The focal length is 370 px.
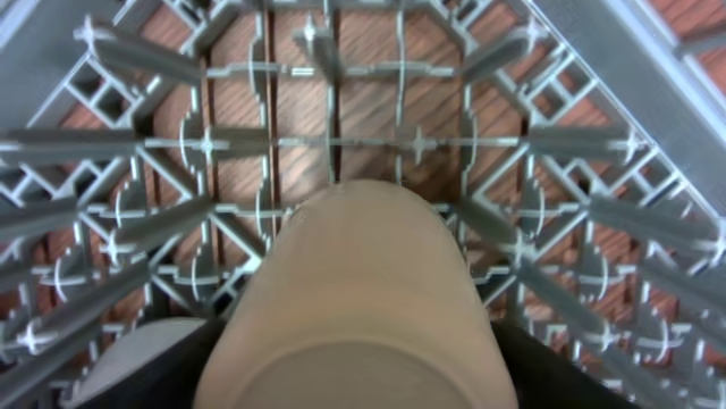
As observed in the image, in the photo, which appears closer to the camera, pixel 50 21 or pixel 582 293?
pixel 50 21

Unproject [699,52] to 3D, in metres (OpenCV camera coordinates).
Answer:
(0.137, -0.060, 0.147)

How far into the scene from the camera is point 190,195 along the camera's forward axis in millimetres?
210

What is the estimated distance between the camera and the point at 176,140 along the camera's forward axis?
7.80 inches

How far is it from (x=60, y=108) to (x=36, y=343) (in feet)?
0.429

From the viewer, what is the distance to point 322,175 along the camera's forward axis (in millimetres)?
219

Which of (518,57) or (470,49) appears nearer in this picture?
(518,57)

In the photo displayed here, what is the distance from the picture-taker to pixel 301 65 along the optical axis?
0.205m

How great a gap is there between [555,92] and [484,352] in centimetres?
18.3

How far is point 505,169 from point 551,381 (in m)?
0.161

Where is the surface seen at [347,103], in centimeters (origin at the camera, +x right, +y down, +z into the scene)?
(-0.7, -5.7, 21.1)

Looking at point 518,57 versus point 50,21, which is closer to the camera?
point 518,57

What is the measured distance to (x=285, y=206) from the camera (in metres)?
0.218

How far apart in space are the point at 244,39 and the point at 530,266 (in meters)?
0.207

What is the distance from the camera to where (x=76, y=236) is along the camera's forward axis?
21.3 centimetres

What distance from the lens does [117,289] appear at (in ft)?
0.601

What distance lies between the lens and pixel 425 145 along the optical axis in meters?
0.204
